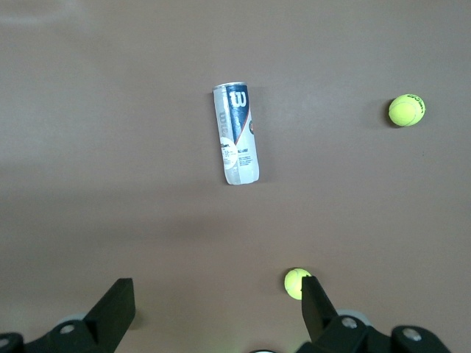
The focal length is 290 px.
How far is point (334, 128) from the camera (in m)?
0.65
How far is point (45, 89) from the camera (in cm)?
64.9
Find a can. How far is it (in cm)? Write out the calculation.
Pixel: (231, 95)
Edges: (229, 83), (243, 183)
Span in the image = sqrt((243 - 229)**2 + (183 - 83)**2) = 101 px
Real span ~ 20.4 cm
Depth = focal length * real span / span in the image = 290 * 20.4 / 101 = 58.6 cm
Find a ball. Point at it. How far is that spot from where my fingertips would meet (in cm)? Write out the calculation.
Where the fingertips would meet: at (218, 281), depth ~ 16.4 cm
Ball: at (408, 107), depth ~ 58.4 cm
Forward = object depth - fingertip depth = 58.4 - 16.4 = 42.0 cm
Right of the fingertips ~ 36.4 cm
Down from the fingertips ~ -20.6 cm
Straight-line distance = sqrt(forward**2 + right**2 + down**2) = sqrt(42.0**2 + 36.4**2 + (-20.6)**2) = 59.3 cm
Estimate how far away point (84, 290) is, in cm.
72.4
